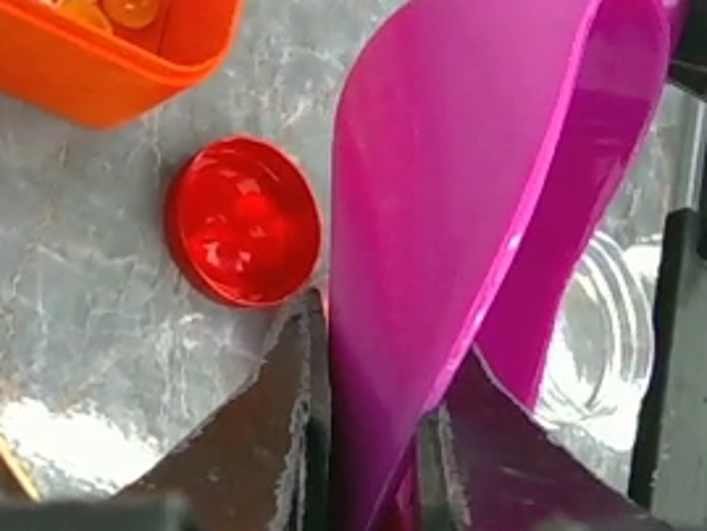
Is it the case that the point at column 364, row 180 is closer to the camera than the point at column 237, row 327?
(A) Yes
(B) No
(A)
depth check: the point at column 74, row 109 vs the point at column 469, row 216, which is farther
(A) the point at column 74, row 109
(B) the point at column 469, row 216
(A)
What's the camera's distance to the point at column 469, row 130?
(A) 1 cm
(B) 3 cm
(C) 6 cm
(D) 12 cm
(D)
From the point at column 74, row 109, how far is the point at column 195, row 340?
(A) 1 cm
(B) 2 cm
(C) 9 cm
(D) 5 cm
(C)
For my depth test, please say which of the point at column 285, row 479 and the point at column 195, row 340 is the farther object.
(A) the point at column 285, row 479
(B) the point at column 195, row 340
(B)
